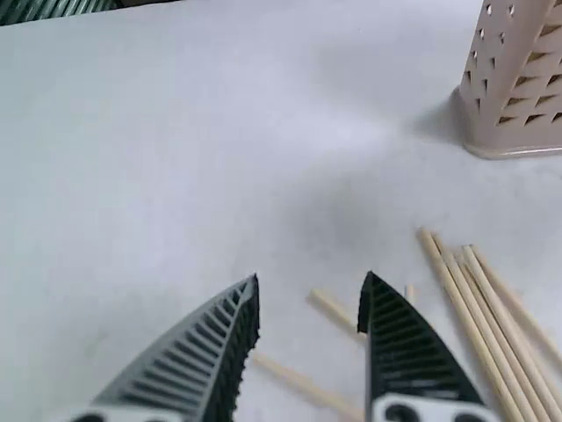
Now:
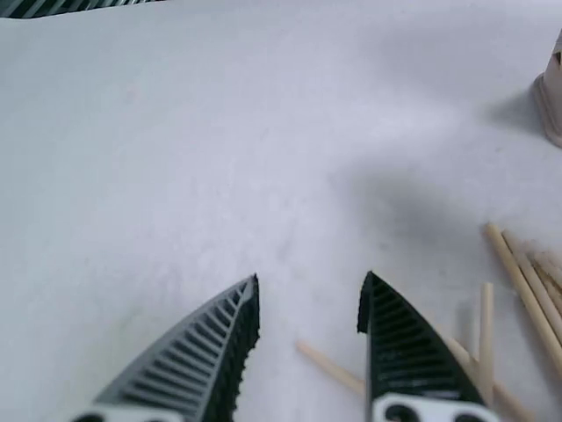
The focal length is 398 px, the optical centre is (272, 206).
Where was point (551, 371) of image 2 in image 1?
[479, 353]
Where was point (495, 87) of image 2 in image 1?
[419, 100]
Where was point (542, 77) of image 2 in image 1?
[458, 90]
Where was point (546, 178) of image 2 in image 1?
[465, 183]
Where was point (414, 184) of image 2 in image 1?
[355, 198]
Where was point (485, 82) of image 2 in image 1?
[409, 95]
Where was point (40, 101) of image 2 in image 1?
out of view
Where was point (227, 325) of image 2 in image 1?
on the gripper
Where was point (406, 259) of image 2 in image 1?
[352, 268]
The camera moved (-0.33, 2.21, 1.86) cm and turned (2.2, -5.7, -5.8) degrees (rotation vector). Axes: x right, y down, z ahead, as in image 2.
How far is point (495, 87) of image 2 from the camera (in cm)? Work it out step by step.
Match in image 1: (419, 100)
Lens distortion: small
Without the rotation = (419, 100) rotated by (-2.2, 5.7, 5.8) degrees = (474, 130)
Disparity in y = 130 - 87 = 43 px
Pixels from centre = 130 - 206 = -76 px
Depth = (focal length * move down - pixels from centre * move ahead) / disparity = (398 * 2.21 - (-76) * 1.86) / 43 = (879.58 - (-141.36)) / 43 = 1020.94 / 43 = 23.7 cm
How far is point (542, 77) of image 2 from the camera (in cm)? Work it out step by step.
Match in image 1: (458, 90)
Lens distortion: small
Without the rotation = (458, 90) rotated by (-2.2, 5.7, 5.8) degrees = (517, 123)
Disparity in y = 123 - 77 = 46 px
Pixels from centre = 123 - 206 = -83 px
Depth = (focal length * move down - pixels from centre * move ahead) / disparity = (398 * 2.21 - (-83) * 1.86) / 46 = (879.58 - (-154.38)) / 46 = 1033.96 / 46 = 22.5 cm
